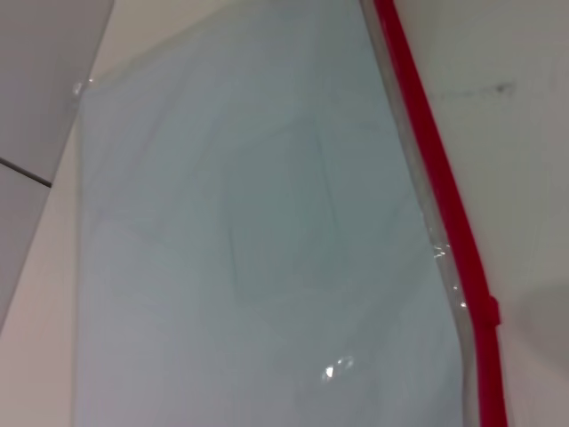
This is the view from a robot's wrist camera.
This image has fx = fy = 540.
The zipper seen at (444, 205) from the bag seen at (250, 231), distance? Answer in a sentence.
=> distance from the zipper seen at (444, 205) to the bag seen at (250, 231) is roughly 10.0 centimetres
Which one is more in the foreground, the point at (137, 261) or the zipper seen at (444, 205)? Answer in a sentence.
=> In this photo, of the point at (137, 261) and the zipper seen at (444, 205), the one closer to the camera is the zipper seen at (444, 205).
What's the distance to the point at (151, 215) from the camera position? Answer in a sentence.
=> The distance from the camera to the point at (151, 215) comes out to 32.5 centimetres.
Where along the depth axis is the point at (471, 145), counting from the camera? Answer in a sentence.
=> The camera is separated from the point at (471, 145) by 23.6 centimetres.
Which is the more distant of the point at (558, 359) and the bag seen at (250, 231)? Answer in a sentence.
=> Looking at the point at (558, 359) and the bag seen at (250, 231), the one further back is the bag seen at (250, 231).
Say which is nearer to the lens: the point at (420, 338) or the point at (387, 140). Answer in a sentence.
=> Between the point at (420, 338) and the point at (387, 140), the one that comes first in depth is the point at (420, 338).
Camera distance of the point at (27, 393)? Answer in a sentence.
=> The camera is separated from the point at (27, 393) by 32.2 centimetres.
